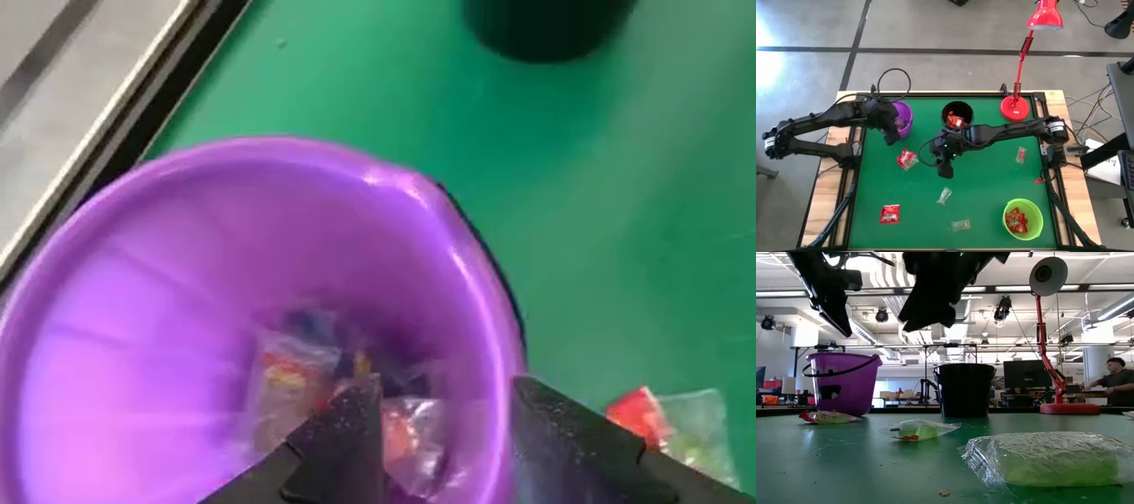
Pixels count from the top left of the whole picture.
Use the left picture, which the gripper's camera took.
Tell me how much farther the gripper must advance to line up with the purple cup @ (245, 333). (in millimeters)
Answer: The purple cup @ (245, 333) is 160 millimeters ahead.
How far must I translate sideways so my jaws align with the purple cup @ (245, 333) (millimeters)?
Answer: 90 millimeters to the left to line up with the purple cup @ (245, 333).
